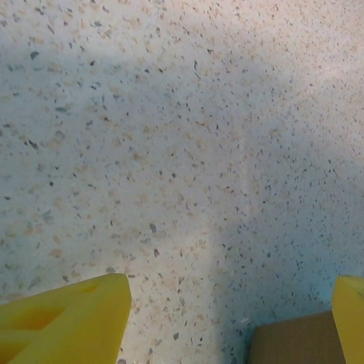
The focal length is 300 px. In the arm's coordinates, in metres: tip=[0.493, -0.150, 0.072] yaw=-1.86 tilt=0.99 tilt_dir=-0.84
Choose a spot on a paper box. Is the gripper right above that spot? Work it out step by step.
Paper box: at (287, 341)
Spot straight below the gripper: (153, 286)
Gap right in the image ≈ 0.057 m
Gap up in the image ≈ -0.025 m
Image right, in the arm's axes = (cos(yaw), sin(yaw)) = (cos(-1.86), sin(-1.86)) = (-0.285, -0.958)
Image up, in the arm's axes = (-sin(yaw), cos(yaw)) = (0.958, -0.285)
Move = gap right × image right + gap up × image up = 0.057 × (-0.285, -0.958) + (-0.025) × (0.958, -0.285) = (-0.040, -0.047) m
Goal = tip + move = (0.493, -0.150) + (-0.040, -0.047) = (0.453, -0.197) m
Distance to move = √((-0.040)² + (-0.047)²) = 0.062 m
Lined up (within 0.02 m)? 0.062 ≥ 0.02, so no
